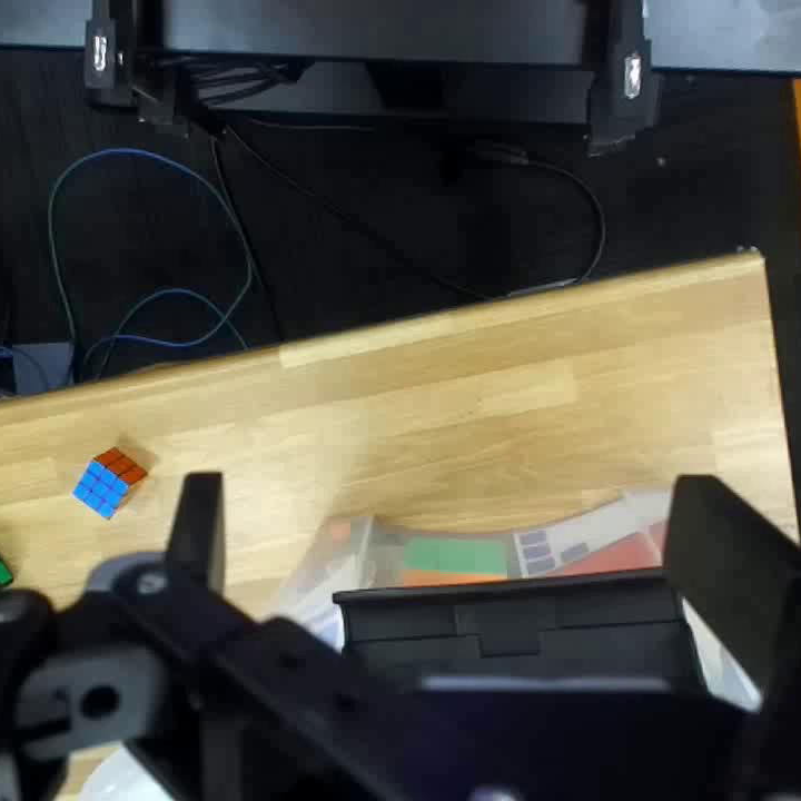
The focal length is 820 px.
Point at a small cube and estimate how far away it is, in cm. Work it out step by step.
Position in the image: (108, 484)
Edges: (88, 506), (129, 455)
Apparent size = sqrt((129 - 88)^2 + (506 - 455)^2) = 65 px
Real size ≈ 4.1 cm
Distance = focal length * real size / apparent size = 820 * 4.1 / 65 = 51.7 cm
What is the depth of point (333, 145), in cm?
124.4
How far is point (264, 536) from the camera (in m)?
0.528
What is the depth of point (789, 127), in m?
1.156
